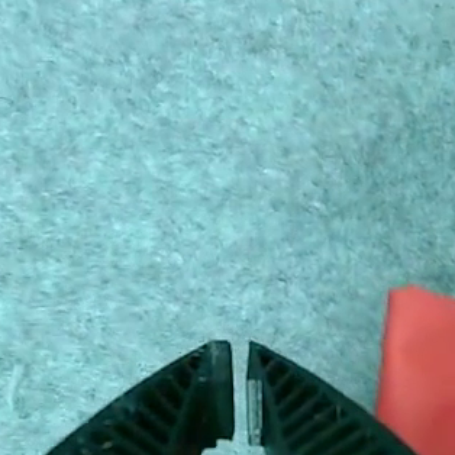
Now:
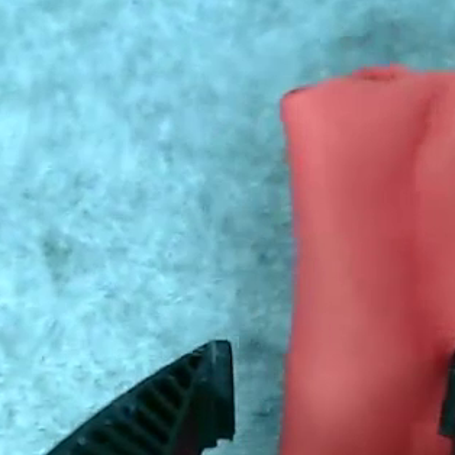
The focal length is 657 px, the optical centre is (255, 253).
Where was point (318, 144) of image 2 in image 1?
[415, 328]
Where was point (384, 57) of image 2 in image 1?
[447, 289]
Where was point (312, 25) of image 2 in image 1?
[413, 268]
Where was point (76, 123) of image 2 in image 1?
[284, 300]
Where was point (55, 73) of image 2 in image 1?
[280, 272]
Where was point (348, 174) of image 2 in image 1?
[428, 346]
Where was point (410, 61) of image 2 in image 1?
out of view
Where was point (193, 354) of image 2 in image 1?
on the gripper
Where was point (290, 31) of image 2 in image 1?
[402, 269]
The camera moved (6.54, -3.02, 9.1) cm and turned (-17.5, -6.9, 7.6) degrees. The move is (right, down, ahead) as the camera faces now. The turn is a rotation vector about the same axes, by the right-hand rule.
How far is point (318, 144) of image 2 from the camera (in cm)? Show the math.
Same point in image 1: (415, 328)
Lens distortion: small
Corrected for the turn = (415, 328) rotated by (17.5, 6.9, -7.6) degrees = (501, 96)
Parallax in x = 501 - 318 = 183 px
Pixels from centre = 501 - 255 = 246 px
Depth = (focal length * move right - pixels from centre * move ahead) / parallax = (657 * 6.54 - 246 * 9.1) / 183 = (4296.78 - 2238.6) / 183 = 2058.18 / 183 = 11.2 cm
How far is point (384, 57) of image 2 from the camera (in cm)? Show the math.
Same point in image 1: (447, 289)
Lens distortion: small
Corrected for the turn = (447, 289) rotated by (17.5, 6.9, -7.6) degrees = (535, 48)
Parallax in x = 535 - 384 = 151 px
Pixels from centre = 535 - 255 = 280 px
Depth = (focal length * move right - pixels from centre * move ahead) / parallax = (657 * 6.54 - 280 * 9.1) / 151 = (4296.78 - 2548) / 151 = 1748.78 / 151 = 11.6 cm
